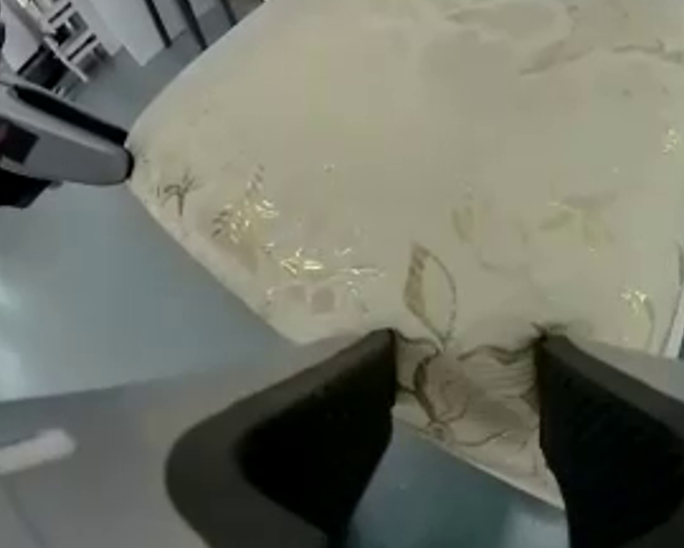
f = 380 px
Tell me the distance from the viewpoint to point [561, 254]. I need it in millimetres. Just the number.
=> 106
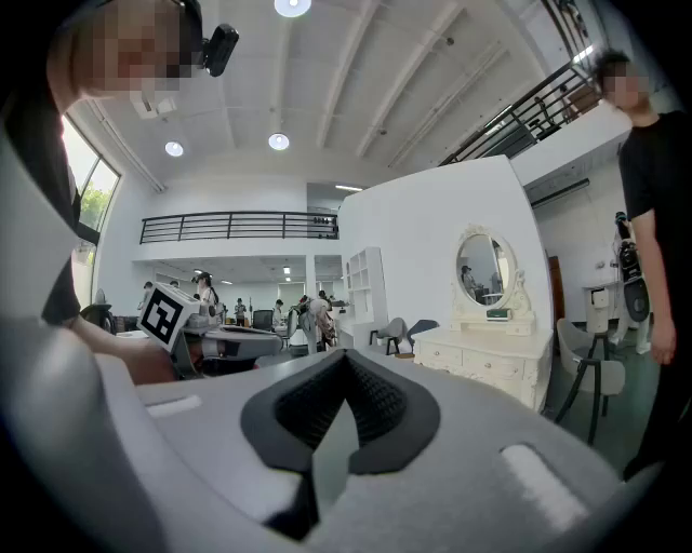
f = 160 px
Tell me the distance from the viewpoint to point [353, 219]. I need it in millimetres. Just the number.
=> 3401
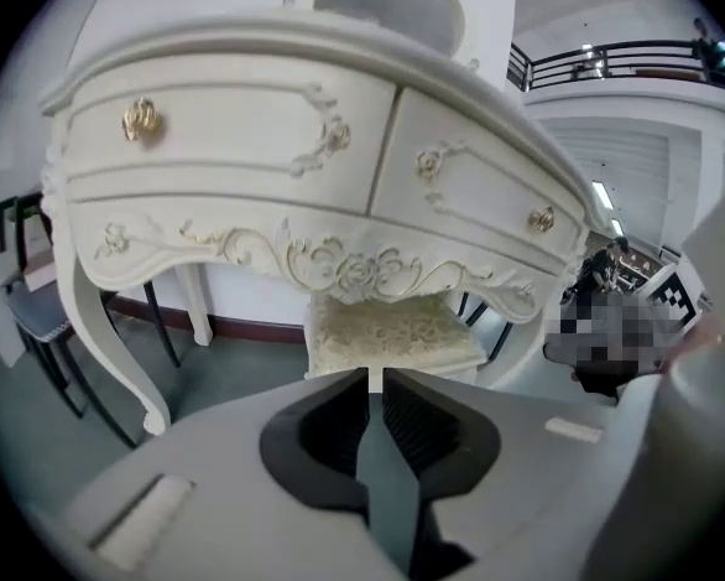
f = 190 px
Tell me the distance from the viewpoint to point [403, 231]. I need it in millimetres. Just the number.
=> 170
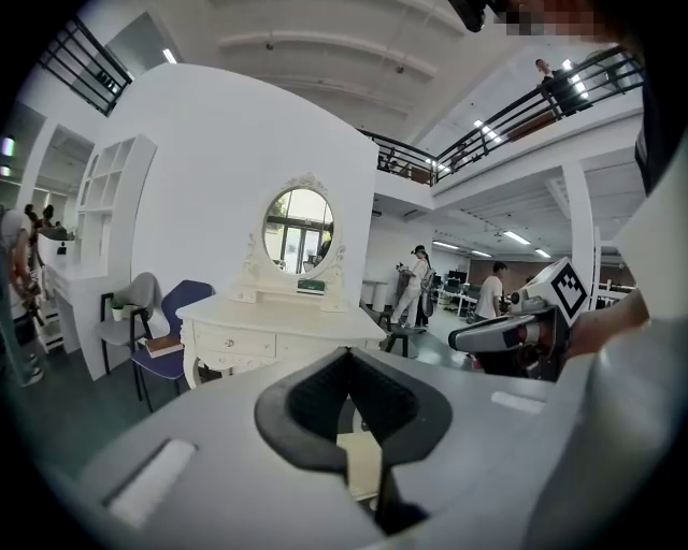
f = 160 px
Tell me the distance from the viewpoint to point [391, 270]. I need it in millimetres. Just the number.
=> 3978
